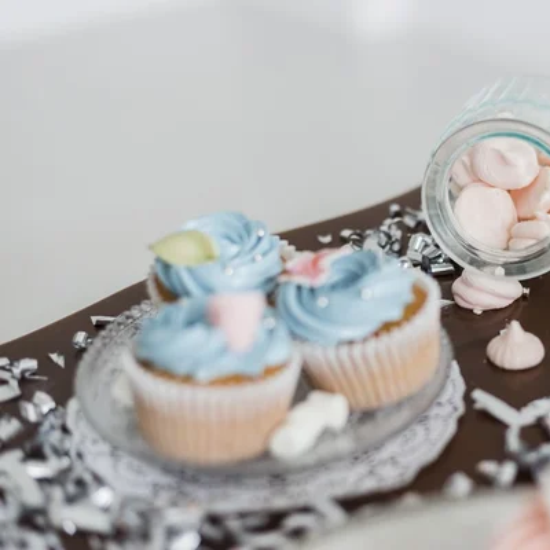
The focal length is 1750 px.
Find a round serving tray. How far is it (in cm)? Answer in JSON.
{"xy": [135, 444], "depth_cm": 69.2}
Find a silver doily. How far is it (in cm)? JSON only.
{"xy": [279, 486], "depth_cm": 69.1}
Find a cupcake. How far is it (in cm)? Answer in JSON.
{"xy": [212, 378], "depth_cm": 67.6}
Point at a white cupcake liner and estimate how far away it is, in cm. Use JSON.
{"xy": [211, 413], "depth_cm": 67.5}
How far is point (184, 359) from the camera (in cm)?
67.4
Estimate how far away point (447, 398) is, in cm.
74.7
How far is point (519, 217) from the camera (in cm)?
84.8
